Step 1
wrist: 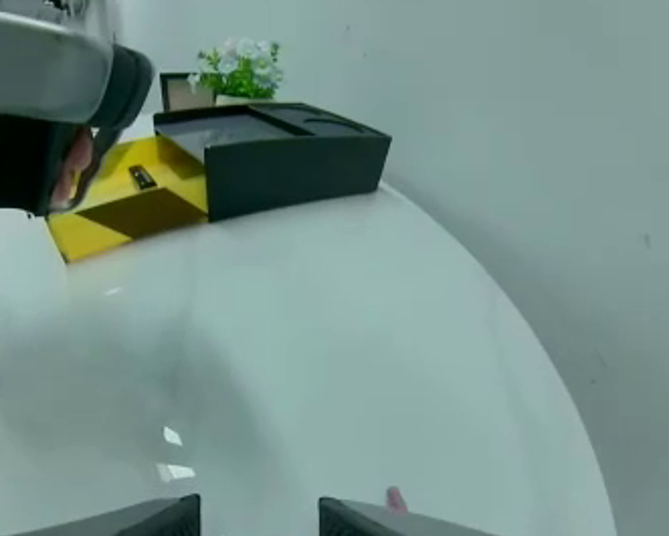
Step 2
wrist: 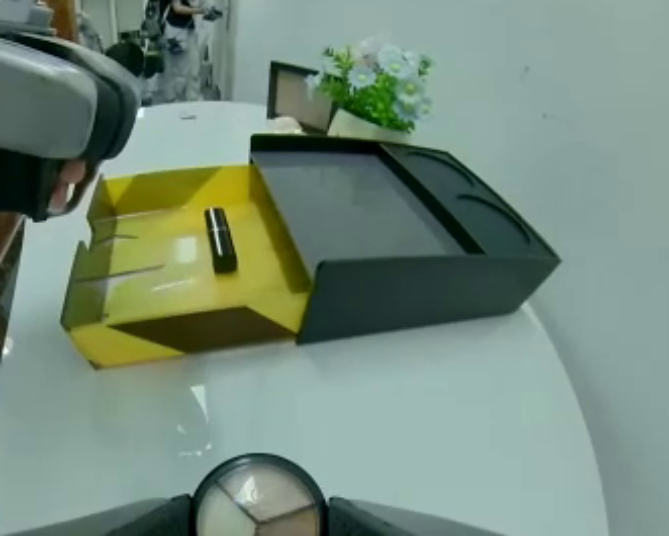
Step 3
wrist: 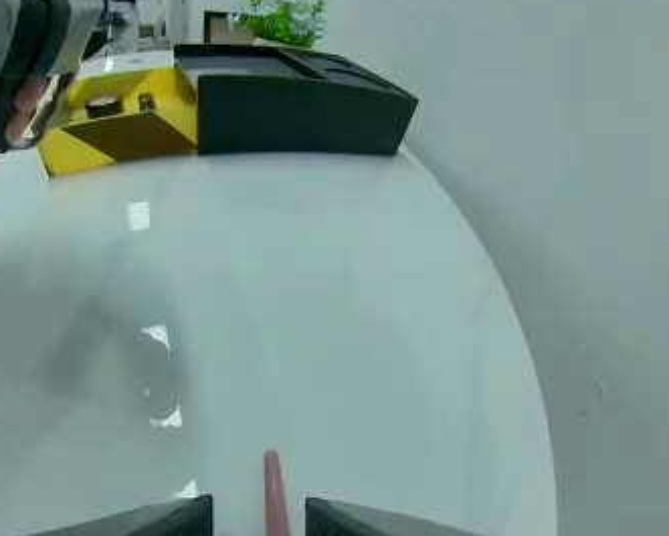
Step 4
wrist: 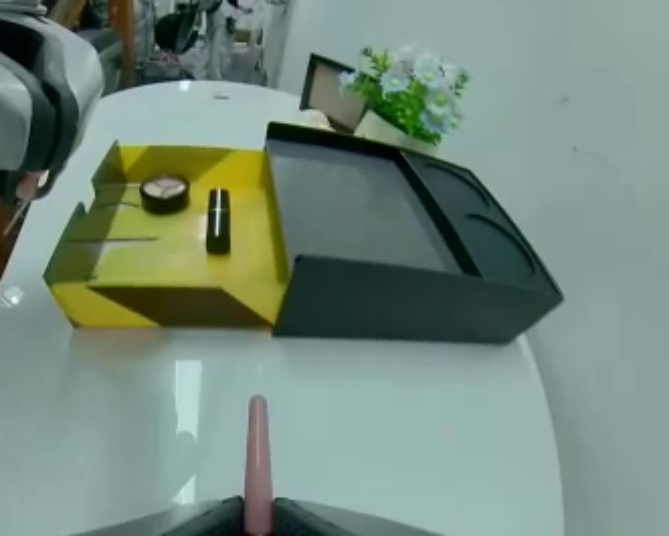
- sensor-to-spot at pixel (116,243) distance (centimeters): 23.2
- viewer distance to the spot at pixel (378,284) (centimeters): 20.2
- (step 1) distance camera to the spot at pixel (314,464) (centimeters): 14.5
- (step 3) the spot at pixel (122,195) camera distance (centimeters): 22.9
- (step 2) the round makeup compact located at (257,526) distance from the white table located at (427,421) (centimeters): 16.7
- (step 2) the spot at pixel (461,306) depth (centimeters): 27.3
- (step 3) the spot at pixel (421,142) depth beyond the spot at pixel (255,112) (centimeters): 16.1
